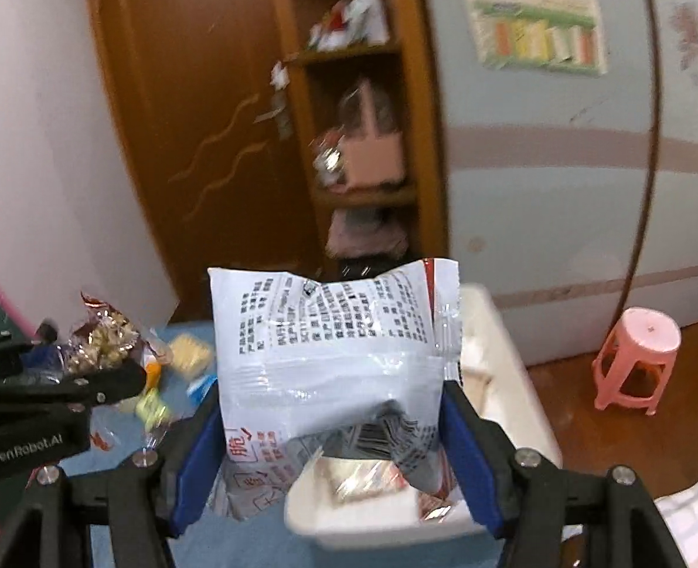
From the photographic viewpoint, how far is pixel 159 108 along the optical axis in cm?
129.5

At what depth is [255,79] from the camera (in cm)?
125.8

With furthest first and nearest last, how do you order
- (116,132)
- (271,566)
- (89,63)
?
1. (116,132)
2. (89,63)
3. (271,566)

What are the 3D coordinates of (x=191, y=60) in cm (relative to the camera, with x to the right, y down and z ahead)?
(-64.7, -94.5, 118.8)

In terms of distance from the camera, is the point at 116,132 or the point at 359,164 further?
the point at 116,132

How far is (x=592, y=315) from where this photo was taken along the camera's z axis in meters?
1.120

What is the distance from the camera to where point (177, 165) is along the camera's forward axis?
56.94 inches

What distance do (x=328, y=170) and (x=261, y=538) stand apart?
114.4 centimetres

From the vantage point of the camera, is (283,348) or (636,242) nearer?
(283,348)

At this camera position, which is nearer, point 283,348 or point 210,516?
point 283,348

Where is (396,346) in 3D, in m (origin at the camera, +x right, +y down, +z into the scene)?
(0.013, 0.017, 0.098)

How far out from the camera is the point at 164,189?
59.33 inches

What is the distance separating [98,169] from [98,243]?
1.074 feet

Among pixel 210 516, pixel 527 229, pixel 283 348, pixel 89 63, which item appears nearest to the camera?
pixel 283 348

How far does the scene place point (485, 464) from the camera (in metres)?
0.073

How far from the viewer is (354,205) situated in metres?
0.969

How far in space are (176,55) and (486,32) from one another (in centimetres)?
123.1

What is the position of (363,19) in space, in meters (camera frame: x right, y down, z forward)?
(0.042, -0.665, 0.726)

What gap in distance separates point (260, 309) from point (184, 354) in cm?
50.3

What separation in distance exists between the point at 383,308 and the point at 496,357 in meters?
0.371

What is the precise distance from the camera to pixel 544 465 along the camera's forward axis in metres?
0.067

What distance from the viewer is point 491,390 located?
1.392 feet

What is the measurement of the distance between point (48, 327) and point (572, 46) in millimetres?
1519
